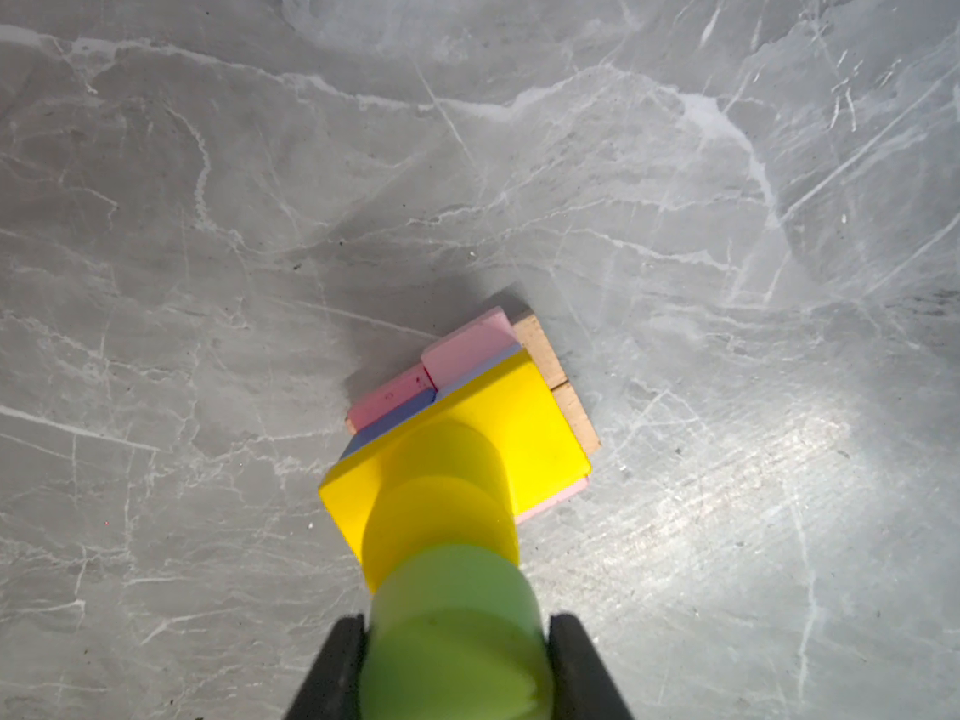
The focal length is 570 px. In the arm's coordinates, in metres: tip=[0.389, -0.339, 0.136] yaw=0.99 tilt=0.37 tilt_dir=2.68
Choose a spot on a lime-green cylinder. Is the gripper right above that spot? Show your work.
Lime-green cylinder: at (457, 689)
Where the gripper would land: (451, 654)
Gap right in the image ≈ 0.002 m
Gap up in the image ≈ 0.002 m
Image right, in the arm's axes = (cos(yaw), sin(yaw)) = (cos(0.99), sin(0.99)) = (0.549, 0.836)
Image up, in the arm's axes = (-sin(yaw), cos(yaw)) = (-0.836, 0.549)
Move = gap right × image right + gap up × image up = 0.002 × (0.549, 0.836) + 0.002 × (-0.836, 0.549) = (-0.001, 0.003) m
New position = tip + move = (0.389, -0.339) + (-0.001, 0.003) = (0.388, -0.336) m
Distance to move = √((-0.001)² + 0.003²) = 0.003 m
Lined up (within 0.02 m)? 0.003 < 0.02, so yes
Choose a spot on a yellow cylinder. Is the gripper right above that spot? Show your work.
Yellow cylinder: at (443, 495)
Where the gripper would land: (451, 654)
Gap right in the image ≈ -0.002 m
Gap up in the image ≈ 0.019 m
Image right, in the arm's axes = (cos(yaw), sin(yaw)) = (cos(0.99), sin(0.99)) = (0.549, 0.836)
Image up, in the arm's axes = (-sin(yaw), cos(yaw)) = (-0.836, 0.549)
Move = gap right × image right + gap up × image up = -0.002 × (0.549, 0.836) + 0.019 × (-0.836, 0.549) = (-0.017, 0.009) m
New position = tip + move = (0.389, -0.339) + (-0.017, 0.009) = (0.372, -0.330) m
Distance to move = √((-0.017)² + 0.009²) = 0.019 m
Lined up (within 0.02 m)? 0.019 < 0.02, so yes
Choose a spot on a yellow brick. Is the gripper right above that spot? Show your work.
Yellow brick: at (541, 423)
Where the gripper would land: (451, 654)
Gap right in the image ≈ 0.020 m
Gap up in the image ≈ 0.025 m
Image right, in the arm's axes = (cos(yaw), sin(yaw)) = (cos(0.99), sin(0.99)) = (0.549, 0.836)
Image up, in the arm's axes = (-sin(yaw), cos(yaw)) = (-0.836, 0.549)
Move = gap right × image right + gap up × image up = 0.020 × (0.549, 0.836) + 0.025 × (-0.836, 0.549) = (-0.010, 0.030) m
New position = tip + move = (0.389, -0.339) + (-0.010, 0.030) = (0.379, -0.309) m
Distance to move = √((-0.010)² + 0.030²) = 0.032 m
Lined up (within 0.02 m)? 0.032 ≥ 0.02, so no
